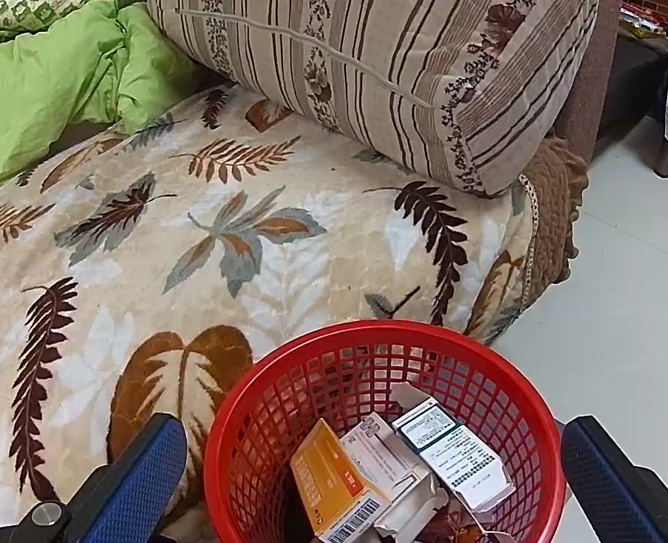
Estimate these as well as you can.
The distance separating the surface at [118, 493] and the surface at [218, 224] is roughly 387 mm.
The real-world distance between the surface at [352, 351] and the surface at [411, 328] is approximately 45 mm.
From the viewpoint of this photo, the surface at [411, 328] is 312 mm away.
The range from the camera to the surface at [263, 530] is 269 mm.
